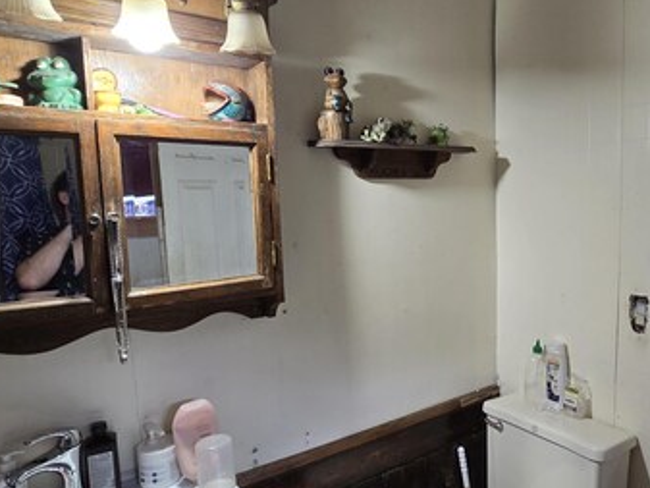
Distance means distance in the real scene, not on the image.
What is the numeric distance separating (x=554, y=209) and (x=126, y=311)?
4.18 feet

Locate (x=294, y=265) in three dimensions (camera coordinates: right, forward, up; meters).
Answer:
(-0.07, 1.53, -0.06)

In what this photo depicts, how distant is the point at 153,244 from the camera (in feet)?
4.20

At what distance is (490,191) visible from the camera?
6.05 ft

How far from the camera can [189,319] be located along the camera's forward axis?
1.35 meters

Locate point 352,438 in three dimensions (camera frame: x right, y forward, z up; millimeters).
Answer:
(97, 1634, -616)

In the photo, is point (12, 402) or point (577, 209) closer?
point (12, 402)

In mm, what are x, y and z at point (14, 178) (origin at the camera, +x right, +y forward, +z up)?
(-584, 1166, 128)

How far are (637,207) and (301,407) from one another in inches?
45.4

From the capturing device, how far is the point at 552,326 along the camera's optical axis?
5.42 ft

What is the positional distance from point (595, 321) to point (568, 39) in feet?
2.99

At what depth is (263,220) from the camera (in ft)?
4.46

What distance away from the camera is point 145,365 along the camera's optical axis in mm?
1375

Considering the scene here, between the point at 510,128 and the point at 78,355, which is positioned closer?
the point at 78,355

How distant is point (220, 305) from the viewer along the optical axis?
1.36 metres

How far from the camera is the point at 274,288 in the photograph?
1.39 m

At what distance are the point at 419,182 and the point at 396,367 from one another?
63 centimetres

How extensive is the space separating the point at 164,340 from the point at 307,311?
1.25 ft

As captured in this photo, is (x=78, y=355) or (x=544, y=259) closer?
(x=78, y=355)

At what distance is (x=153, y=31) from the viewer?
1.13 meters

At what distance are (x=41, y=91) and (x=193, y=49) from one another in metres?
0.31
